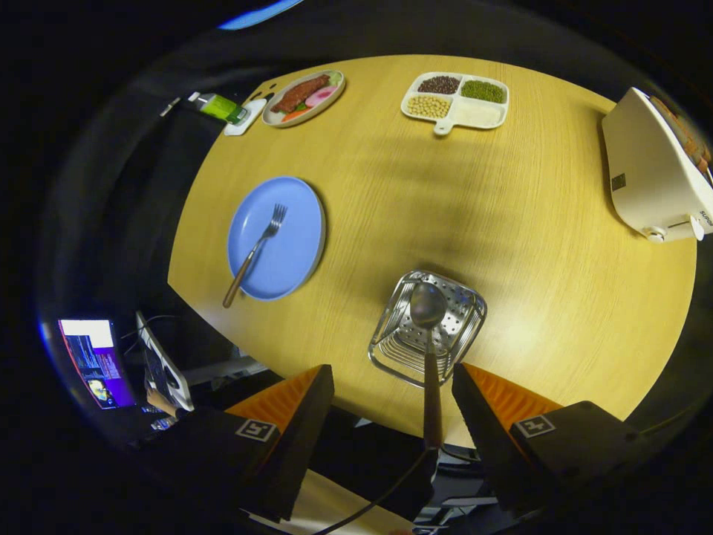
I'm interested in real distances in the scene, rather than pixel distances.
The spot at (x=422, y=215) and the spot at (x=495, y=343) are 19.9 cm apart.
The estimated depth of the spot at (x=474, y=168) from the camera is 25.8 cm.
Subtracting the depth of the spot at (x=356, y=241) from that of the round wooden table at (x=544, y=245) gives -10.2 cm.
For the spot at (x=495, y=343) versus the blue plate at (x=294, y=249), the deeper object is the blue plate at (x=294, y=249).
